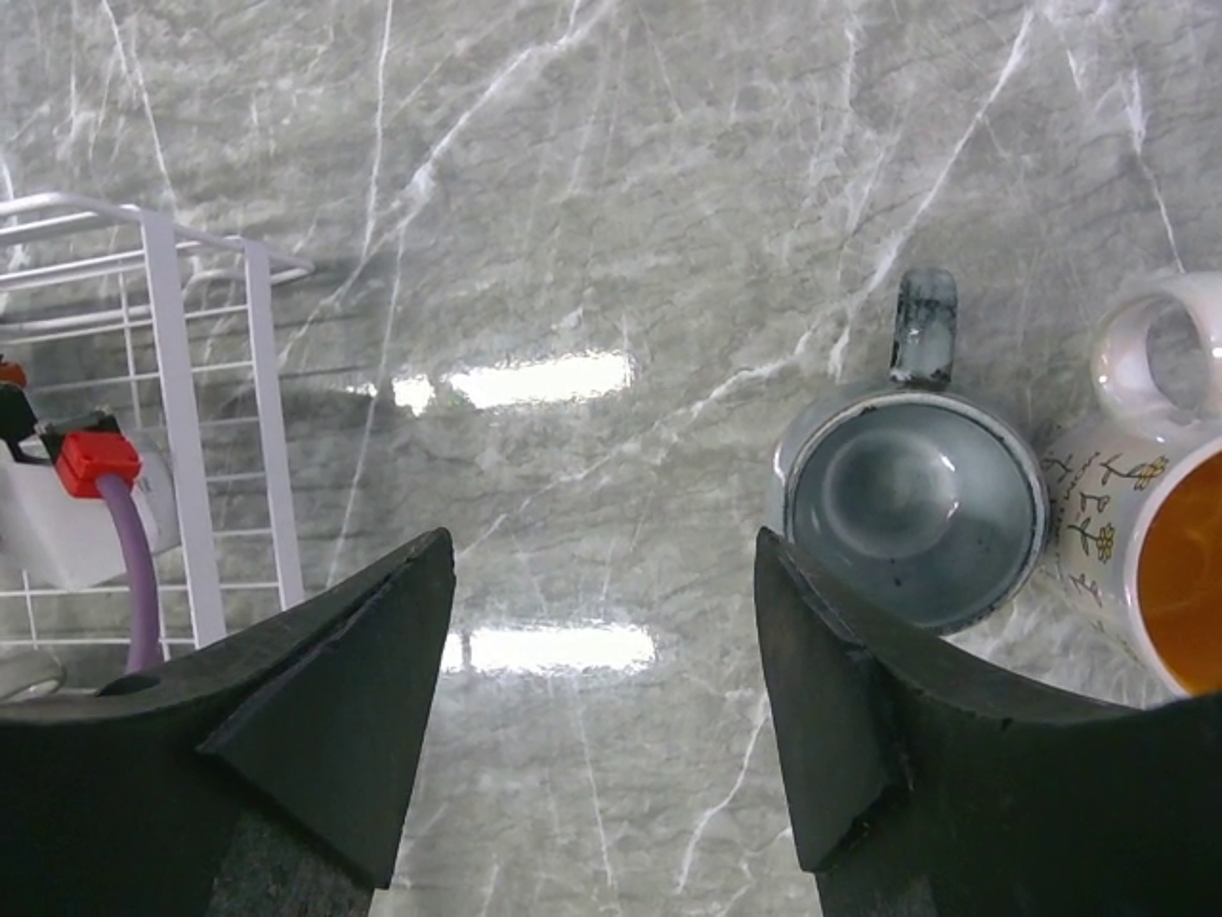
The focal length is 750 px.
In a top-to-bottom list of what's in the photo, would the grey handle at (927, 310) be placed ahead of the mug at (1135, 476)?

yes

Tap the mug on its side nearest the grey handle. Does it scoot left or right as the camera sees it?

right

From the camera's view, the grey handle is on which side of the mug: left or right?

left

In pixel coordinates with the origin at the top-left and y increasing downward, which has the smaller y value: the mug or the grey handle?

the grey handle

